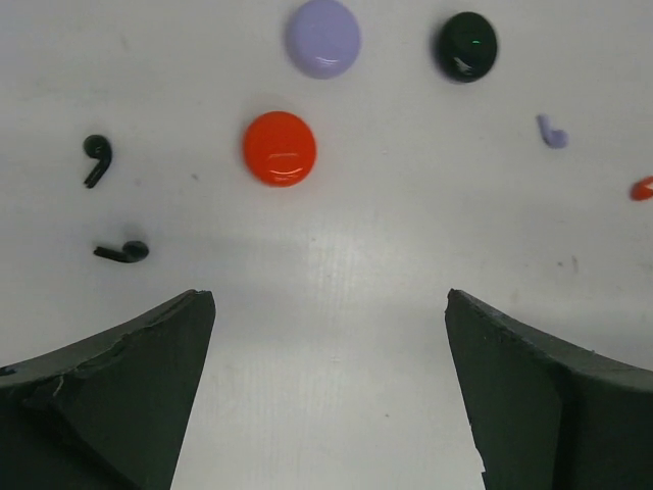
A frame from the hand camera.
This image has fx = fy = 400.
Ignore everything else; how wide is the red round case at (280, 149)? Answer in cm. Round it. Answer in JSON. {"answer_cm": 5}
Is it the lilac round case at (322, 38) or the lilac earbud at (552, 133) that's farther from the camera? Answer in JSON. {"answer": "lilac earbud"}
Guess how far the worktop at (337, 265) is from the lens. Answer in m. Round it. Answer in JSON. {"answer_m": 0.29}
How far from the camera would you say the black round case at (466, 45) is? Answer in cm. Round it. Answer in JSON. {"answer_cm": 29}
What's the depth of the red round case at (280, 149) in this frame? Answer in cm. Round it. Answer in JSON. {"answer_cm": 25}
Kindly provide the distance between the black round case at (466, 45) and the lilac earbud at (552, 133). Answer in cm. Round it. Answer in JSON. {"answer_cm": 11}
